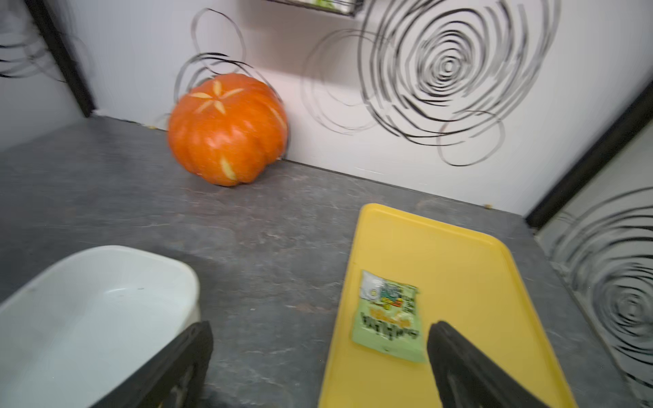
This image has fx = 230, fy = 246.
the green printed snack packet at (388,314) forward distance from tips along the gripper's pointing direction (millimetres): 151
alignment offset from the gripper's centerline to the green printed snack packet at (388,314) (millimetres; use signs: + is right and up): [91, -174]
